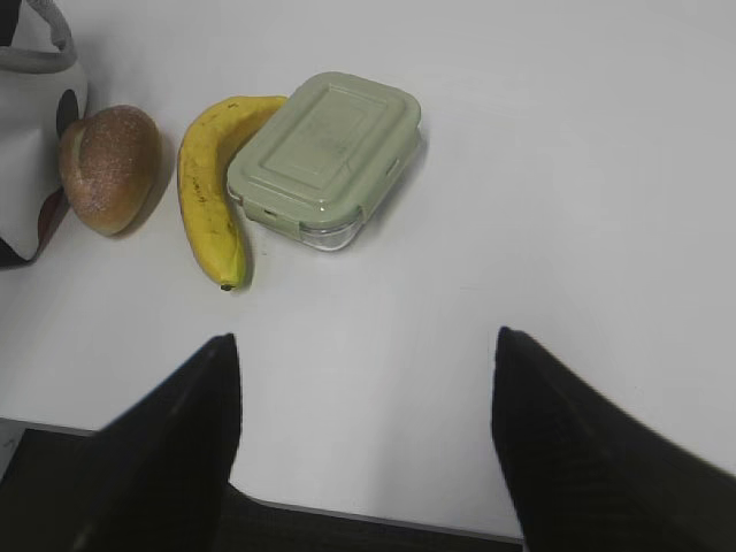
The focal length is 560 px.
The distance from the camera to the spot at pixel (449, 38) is 554 mm.
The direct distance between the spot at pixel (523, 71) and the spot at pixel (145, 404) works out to 499 mm.
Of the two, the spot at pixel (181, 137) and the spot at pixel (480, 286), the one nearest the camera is the spot at pixel (480, 286).
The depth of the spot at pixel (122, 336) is 385 mm.
